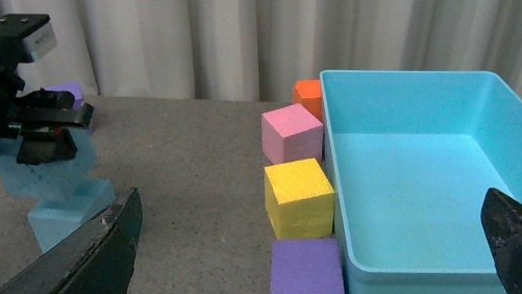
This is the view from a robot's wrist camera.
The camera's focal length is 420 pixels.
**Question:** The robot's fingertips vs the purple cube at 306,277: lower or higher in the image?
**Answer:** Higher.

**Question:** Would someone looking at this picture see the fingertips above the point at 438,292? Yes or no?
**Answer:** Yes.

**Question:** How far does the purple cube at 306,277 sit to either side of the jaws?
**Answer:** Right 2.1cm.

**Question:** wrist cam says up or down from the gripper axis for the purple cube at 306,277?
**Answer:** Down.

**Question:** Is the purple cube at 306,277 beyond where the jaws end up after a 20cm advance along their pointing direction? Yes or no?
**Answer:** No.

